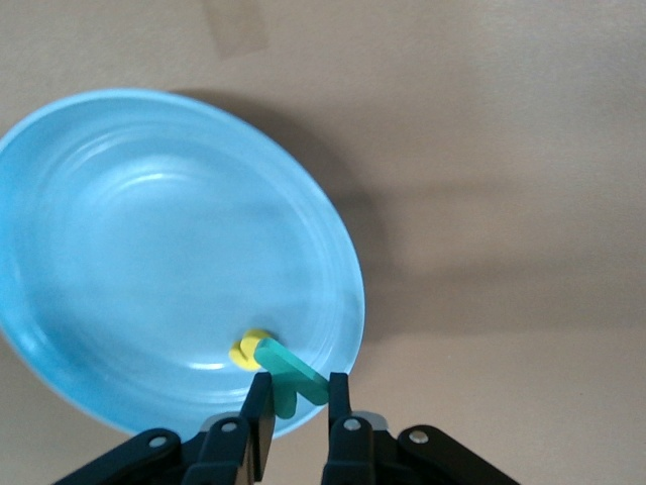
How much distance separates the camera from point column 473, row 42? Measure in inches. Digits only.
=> 6.2
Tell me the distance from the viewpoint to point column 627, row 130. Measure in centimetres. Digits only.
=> 16.5
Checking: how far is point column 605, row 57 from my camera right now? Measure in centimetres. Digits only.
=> 15.5
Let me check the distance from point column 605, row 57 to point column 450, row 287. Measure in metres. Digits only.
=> 0.117
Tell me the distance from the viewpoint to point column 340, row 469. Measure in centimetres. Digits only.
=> 9.0
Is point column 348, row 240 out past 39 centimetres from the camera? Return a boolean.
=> False
